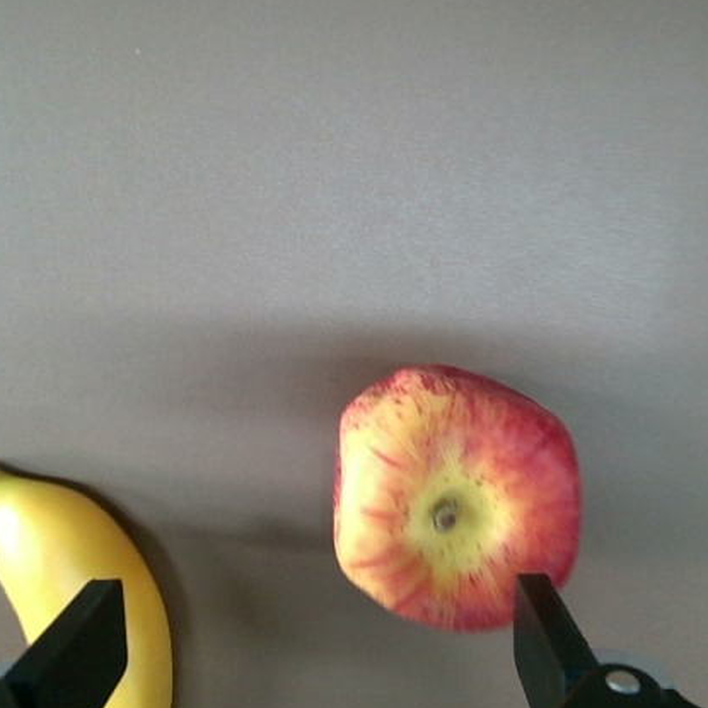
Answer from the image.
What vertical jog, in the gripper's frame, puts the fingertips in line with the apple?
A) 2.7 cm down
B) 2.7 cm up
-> B)
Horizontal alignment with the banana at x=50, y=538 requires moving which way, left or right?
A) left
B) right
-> A)
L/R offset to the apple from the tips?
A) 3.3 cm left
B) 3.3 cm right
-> B)
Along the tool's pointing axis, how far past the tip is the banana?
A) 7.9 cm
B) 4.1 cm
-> B)
